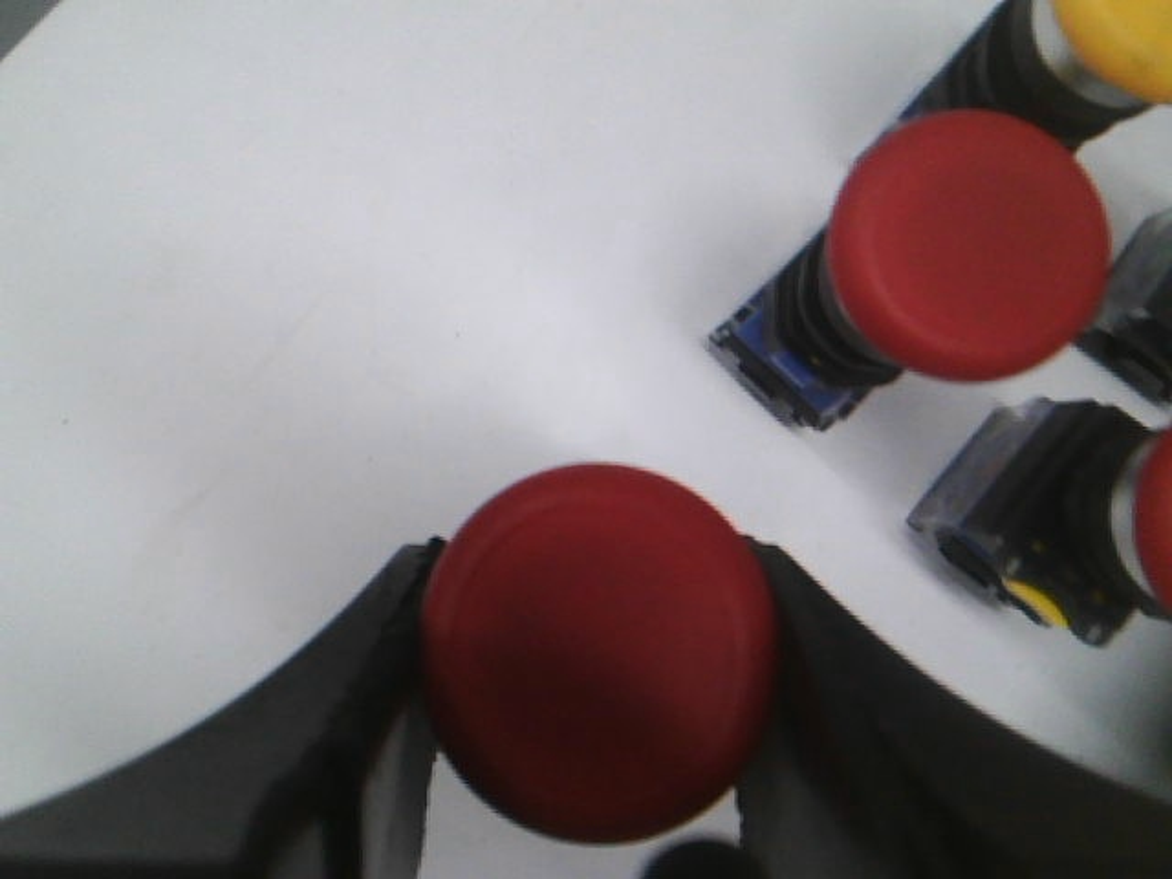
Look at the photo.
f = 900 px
- Toward the yellow button @ 1121,37: must the red button @ 599,636 shift left or right in the frame?
- Right.
- Is the red button @ 599,636 too wide for the fingers, given they open to 8 cm?
- No.
